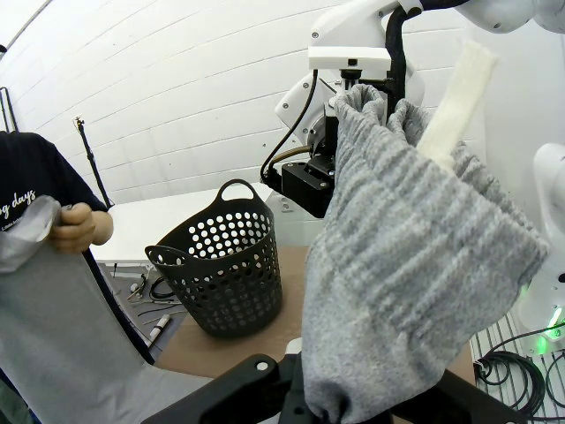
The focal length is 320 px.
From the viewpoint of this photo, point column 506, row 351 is 0.506 meters away.
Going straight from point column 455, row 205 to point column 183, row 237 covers 0.621 meters.
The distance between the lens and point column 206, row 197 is 1.345 meters.
